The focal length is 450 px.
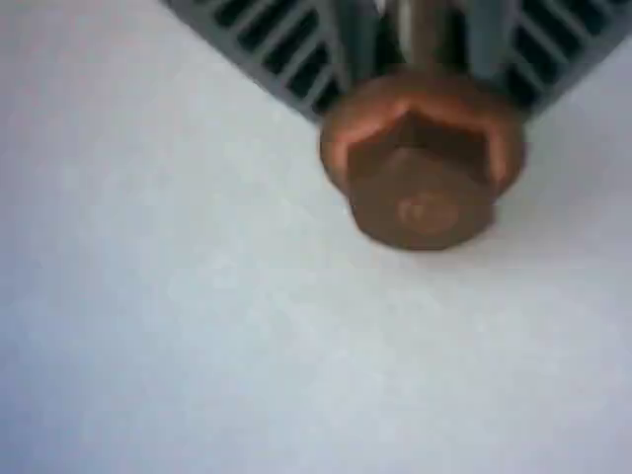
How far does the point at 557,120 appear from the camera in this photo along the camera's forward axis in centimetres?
9.9

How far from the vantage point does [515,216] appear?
0.11 meters

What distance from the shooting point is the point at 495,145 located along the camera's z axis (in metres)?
0.07

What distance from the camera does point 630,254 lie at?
4.97 inches

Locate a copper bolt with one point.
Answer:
[420, 169]

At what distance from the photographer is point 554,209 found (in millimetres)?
114
